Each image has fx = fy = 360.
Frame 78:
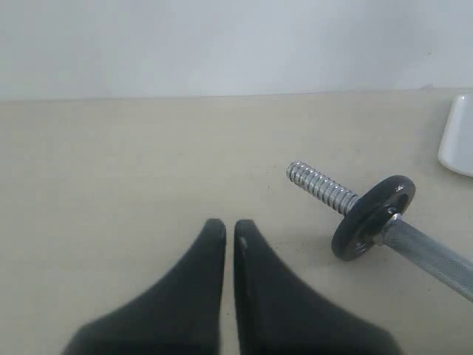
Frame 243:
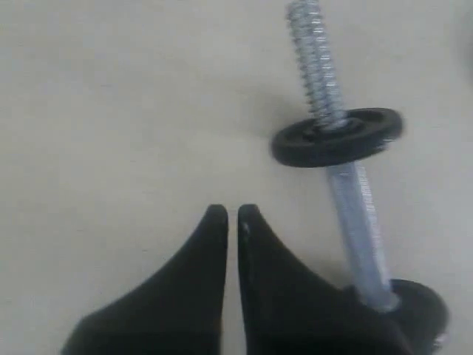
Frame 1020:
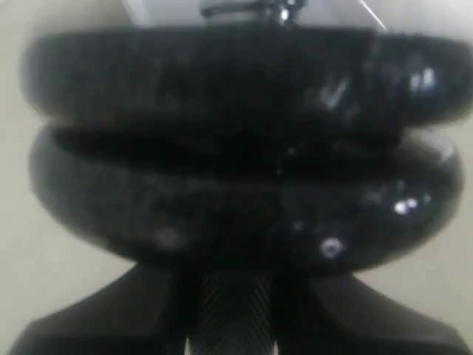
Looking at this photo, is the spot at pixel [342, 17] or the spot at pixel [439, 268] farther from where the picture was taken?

The spot at pixel [342, 17]

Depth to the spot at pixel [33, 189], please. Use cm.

Around 29.8 centimeters

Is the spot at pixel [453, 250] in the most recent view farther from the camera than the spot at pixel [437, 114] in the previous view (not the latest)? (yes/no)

No

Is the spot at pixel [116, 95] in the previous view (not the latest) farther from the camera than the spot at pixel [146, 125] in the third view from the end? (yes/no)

No

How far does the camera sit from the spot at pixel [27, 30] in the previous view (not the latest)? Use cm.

Around 27.4 centimeters

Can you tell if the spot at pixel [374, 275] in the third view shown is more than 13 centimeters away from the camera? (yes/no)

Yes

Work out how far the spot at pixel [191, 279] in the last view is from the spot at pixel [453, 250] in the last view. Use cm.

Around 23.6 centimeters

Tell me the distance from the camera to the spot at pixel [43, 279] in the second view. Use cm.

Around 26.3 centimeters

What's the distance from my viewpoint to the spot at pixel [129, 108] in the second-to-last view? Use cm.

Around 28.4 centimeters

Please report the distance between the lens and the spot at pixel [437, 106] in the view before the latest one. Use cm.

Around 36.1 centimeters

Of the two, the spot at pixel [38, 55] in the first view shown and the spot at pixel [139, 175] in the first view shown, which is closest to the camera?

The spot at pixel [139, 175] in the first view shown

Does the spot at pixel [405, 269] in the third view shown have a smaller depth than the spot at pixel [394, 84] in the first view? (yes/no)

Yes

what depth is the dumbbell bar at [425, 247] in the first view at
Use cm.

Around 28.8 centimeters

